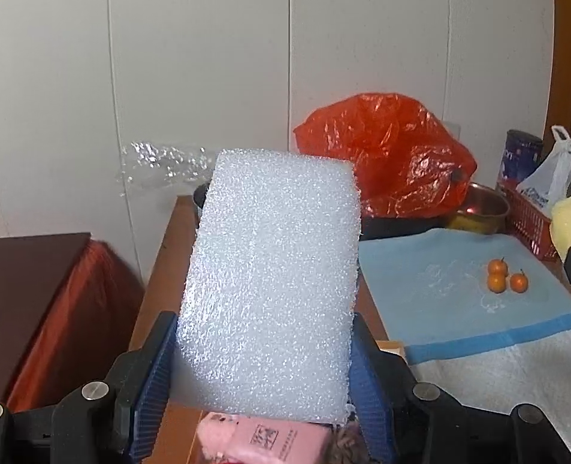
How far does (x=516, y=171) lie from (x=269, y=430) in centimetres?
89.0

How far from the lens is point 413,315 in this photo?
49.3 cm

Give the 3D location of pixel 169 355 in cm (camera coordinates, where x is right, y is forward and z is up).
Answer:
(-3.3, 9.9, -3.6)

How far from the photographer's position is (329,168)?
13.2 cm

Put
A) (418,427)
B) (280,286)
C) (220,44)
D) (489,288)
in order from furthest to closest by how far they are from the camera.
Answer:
1. (220,44)
2. (489,288)
3. (280,286)
4. (418,427)

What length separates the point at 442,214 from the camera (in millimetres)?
643

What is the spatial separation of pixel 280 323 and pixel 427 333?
415 millimetres

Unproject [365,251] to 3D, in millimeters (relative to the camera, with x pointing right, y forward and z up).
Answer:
(138, 622, -33)

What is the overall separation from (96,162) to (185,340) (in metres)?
0.81

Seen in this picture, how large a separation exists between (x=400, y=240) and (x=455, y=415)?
1.948ft

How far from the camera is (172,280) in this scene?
1.790 ft

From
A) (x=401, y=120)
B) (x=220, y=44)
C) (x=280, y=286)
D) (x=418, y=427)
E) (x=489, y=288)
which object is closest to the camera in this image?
(x=418, y=427)

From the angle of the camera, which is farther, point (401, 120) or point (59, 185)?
point (59, 185)

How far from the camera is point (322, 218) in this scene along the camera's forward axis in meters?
0.12

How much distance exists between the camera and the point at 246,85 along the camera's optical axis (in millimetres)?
747

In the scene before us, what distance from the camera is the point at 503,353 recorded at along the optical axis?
41.8 centimetres

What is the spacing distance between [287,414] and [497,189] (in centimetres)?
100.5

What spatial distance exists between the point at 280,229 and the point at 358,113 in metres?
0.58

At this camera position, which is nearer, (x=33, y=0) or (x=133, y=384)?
(x=133, y=384)

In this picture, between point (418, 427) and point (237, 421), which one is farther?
point (237, 421)

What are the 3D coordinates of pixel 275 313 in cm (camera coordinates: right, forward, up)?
(-0.3, 11.0, -2.5)

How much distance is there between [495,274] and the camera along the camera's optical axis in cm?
53.7

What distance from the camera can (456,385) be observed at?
378mm
